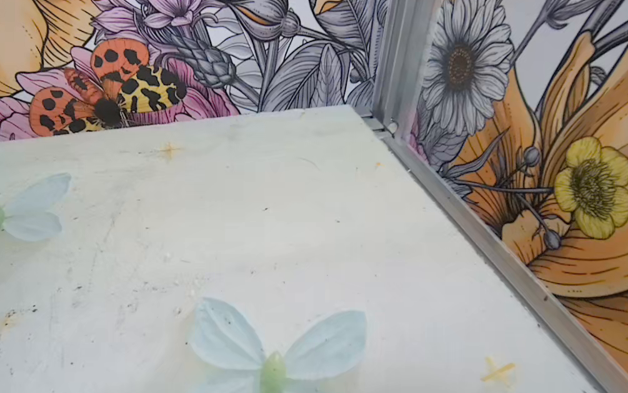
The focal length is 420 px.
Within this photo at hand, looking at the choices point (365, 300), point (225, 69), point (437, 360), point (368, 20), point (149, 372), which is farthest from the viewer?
point (368, 20)

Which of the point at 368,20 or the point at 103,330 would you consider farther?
the point at 368,20

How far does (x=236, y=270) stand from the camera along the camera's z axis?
273 mm

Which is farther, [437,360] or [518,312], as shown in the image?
[518,312]

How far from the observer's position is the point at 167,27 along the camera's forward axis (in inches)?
15.77

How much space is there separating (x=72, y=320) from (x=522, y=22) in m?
0.381

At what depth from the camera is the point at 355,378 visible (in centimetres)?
22.1

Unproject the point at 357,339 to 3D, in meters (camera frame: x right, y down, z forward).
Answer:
(0.024, 0.079, 0.241)

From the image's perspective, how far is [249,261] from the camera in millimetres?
281

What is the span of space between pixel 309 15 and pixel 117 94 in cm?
20.8

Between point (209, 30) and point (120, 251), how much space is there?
0.233 metres

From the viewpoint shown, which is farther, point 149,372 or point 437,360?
point 437,360

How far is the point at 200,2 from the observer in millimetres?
400

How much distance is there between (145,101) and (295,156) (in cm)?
17.2

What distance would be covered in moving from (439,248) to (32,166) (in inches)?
13.41

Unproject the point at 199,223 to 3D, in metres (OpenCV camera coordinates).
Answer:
(-0.088, 0.020, 0.307)

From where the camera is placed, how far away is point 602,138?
306 millimetres

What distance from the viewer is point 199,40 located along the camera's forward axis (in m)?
0.418

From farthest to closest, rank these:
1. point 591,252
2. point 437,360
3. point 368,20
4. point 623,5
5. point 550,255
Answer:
point 368,20 → point 550,255 → point 591,252 → point 623,5 → point 437,360

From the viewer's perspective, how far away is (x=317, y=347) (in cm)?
23.4

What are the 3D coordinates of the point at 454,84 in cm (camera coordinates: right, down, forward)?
(13.4, -9.9, 43.8)

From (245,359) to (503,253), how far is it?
262 mm

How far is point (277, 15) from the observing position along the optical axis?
434 mm
